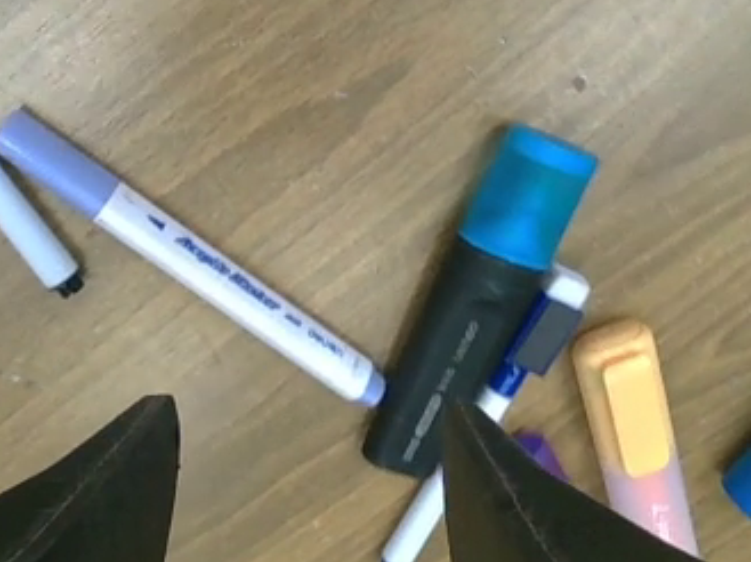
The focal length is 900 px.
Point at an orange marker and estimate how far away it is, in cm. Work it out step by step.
Position in the image: (635, 455)
Endpoints: (597, 453), (672, 434)
Size in pixels = √((672 - 597)² + (453 - 434)²) = 77 px
Actual size ≈ 2.2 cm
Depth = focal length · actual size / size in pixels = 900 · 2.2 / 77 = 25.7 cm
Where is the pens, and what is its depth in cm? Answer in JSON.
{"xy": [318, 350], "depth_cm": 24.6}
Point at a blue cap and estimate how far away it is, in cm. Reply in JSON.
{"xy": [530, 197], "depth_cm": 22.9}
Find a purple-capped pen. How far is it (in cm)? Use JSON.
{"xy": [183, 254], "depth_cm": 23.1}
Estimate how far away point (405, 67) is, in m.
0.229
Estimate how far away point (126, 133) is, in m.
0.228
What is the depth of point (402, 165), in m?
0.239
